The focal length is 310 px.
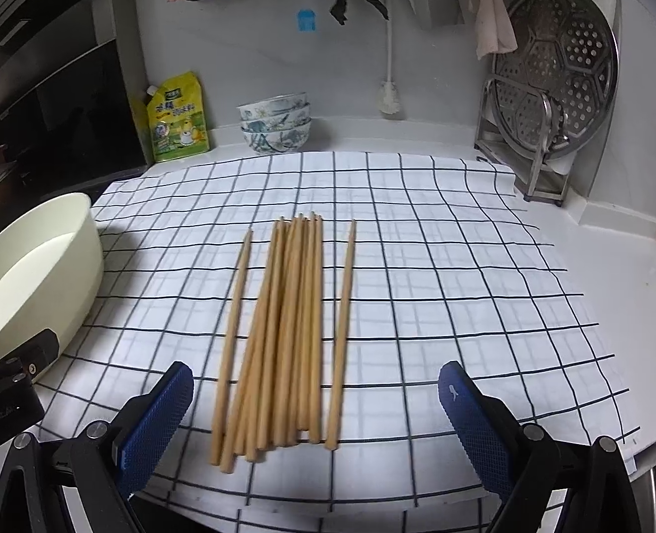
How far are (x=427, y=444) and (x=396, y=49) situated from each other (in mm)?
579

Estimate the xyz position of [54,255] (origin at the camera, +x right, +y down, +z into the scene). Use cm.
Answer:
(-35.6, -2.3, 28.1)

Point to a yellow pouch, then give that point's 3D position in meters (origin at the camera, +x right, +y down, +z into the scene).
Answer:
(175, 120), at (-0.299, -0.298, 0.508)

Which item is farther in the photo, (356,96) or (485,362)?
(356,96)

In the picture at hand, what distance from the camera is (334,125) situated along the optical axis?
0.54 meters

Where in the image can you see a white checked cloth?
(439, 297)

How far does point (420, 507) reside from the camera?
4.95 inches

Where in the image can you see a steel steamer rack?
(558,83)

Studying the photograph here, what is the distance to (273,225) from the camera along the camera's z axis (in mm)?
315

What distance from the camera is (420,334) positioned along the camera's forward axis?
0.722ft

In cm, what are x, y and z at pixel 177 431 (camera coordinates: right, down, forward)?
(-9.8, 10.7, 16.1)

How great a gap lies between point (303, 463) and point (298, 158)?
388mm

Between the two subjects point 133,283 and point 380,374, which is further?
point 133,283

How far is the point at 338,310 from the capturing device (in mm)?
241

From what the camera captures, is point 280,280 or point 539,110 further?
point 539,110

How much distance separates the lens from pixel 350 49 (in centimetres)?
44.9

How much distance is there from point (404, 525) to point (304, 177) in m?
0.40

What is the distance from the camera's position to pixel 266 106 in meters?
0.40

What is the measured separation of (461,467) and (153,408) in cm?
16.6

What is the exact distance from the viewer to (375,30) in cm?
41.9
